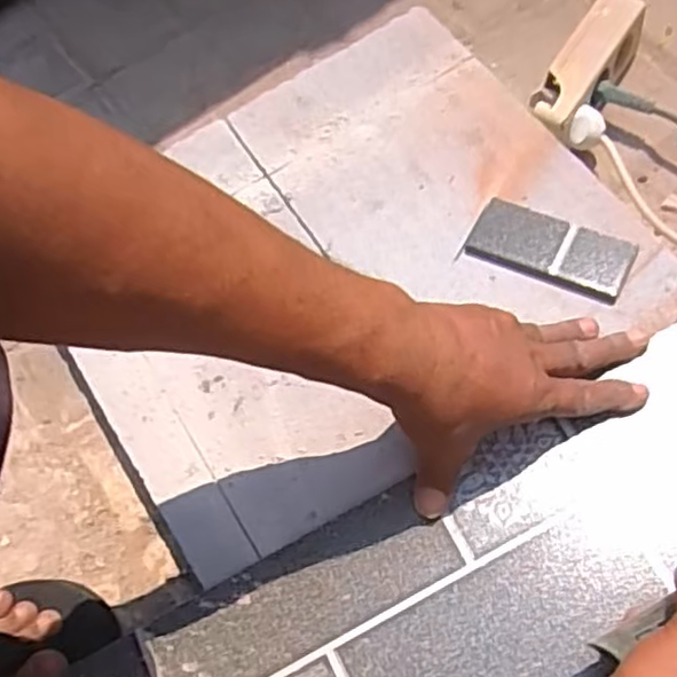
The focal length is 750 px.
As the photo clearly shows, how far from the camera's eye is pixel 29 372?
697 mm

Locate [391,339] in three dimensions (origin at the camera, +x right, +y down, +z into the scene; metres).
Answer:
(0.027, 0.002, 0.372)

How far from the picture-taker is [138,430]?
0.555 metres

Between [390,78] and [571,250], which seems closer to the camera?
[571,250]

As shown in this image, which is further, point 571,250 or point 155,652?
point 571,250

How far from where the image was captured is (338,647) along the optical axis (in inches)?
17.49

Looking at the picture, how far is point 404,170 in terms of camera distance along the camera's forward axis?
0.616 meters

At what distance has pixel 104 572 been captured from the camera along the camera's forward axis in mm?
601

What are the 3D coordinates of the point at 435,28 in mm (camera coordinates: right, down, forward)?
(88, -264, 681)

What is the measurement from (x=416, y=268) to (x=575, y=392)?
168 mm

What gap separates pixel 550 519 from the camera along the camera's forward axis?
45.2cm

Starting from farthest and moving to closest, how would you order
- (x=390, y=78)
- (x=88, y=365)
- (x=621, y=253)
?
1. (x=390, y=78)
2. (x=88, y=365)
3. (x=621, y=253)

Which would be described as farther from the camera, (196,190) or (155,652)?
(155,652)

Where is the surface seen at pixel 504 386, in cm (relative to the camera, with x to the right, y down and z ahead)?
(9.4, 2.8, 41.4)

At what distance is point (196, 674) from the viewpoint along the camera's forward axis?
45.8 cm

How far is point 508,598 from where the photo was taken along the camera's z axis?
437 millimetres

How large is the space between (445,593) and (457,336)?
0.164 m

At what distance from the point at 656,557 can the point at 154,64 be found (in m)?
0.681

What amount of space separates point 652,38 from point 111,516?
0.661 meters

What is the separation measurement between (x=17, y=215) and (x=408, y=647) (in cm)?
31.2

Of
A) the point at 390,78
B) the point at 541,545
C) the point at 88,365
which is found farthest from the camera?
the point at 390,78

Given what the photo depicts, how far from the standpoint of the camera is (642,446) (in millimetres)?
464
